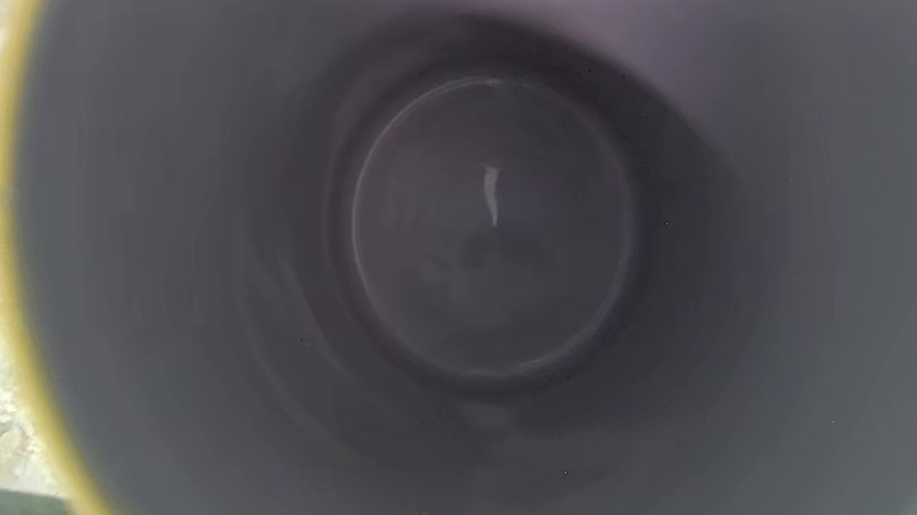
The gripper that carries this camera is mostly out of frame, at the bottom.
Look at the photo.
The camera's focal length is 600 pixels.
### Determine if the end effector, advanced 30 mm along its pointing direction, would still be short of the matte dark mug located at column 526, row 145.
Yes

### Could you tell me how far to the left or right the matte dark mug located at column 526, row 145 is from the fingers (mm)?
7 mm to the right

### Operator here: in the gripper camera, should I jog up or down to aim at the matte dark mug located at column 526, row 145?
Up

